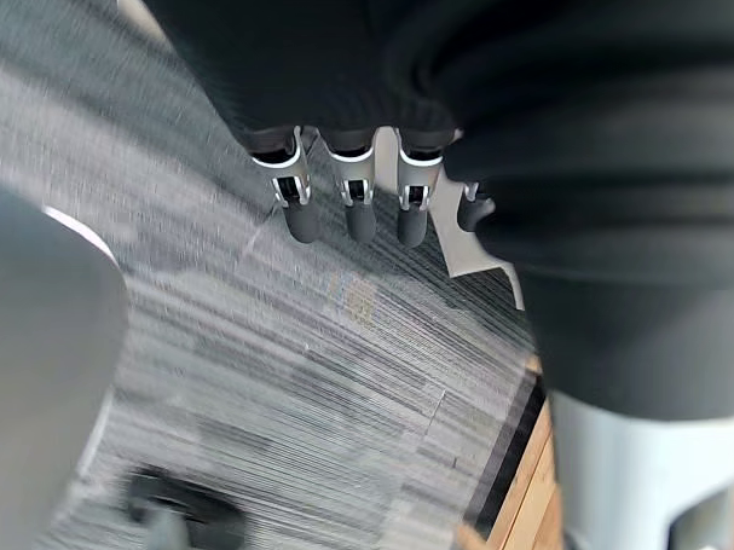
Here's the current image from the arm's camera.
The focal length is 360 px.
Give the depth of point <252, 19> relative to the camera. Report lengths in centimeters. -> 6.2 cm from the camera.
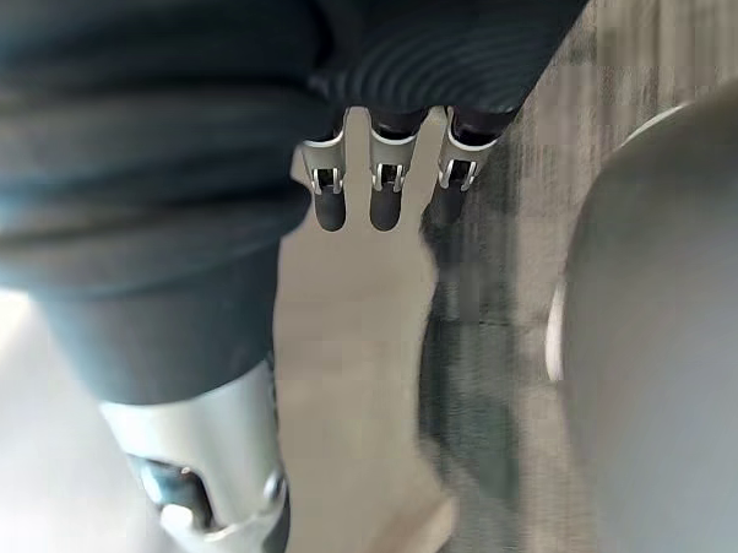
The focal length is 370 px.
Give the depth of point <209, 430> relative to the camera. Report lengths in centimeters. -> 6.8 cm from the camera.
